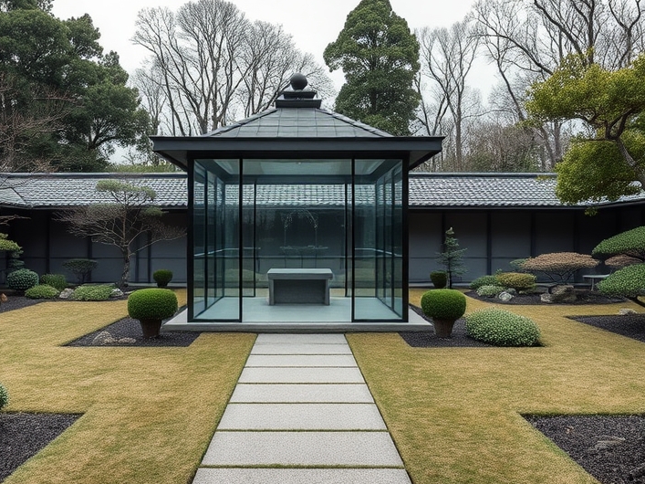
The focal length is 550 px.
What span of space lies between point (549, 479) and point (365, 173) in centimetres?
840

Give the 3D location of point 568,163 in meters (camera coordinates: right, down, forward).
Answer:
(4.72, -1.50, 11.03)

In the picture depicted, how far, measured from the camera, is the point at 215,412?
525cm

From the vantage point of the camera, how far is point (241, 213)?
1008 centimetres

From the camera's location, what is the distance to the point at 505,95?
2940 cm

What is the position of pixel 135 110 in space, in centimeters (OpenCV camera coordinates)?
(-919, -637, 2689)

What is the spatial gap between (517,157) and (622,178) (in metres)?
19.0

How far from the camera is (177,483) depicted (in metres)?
3.66

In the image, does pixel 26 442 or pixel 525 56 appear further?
pixel 525 56

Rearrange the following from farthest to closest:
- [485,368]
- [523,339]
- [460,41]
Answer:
[460,41] > [523,339] > [485,368]

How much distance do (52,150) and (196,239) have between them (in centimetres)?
1709

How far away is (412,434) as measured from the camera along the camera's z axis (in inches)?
187

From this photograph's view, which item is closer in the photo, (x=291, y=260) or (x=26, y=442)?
(x=26, y=442)

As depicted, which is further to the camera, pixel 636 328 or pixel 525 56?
pixel 525 56

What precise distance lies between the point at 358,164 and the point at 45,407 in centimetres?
731

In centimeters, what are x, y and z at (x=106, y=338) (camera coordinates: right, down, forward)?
(-361, 161, 893)

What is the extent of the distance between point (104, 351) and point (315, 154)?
482 cm

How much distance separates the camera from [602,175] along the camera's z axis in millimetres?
10616

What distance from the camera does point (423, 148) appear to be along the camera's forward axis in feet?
31.0

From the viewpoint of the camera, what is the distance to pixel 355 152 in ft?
31.7

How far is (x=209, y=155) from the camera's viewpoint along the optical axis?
386 inches

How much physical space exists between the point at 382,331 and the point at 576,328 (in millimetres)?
3908

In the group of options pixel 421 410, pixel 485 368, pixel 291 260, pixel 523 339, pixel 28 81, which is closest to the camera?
pixel 421 410
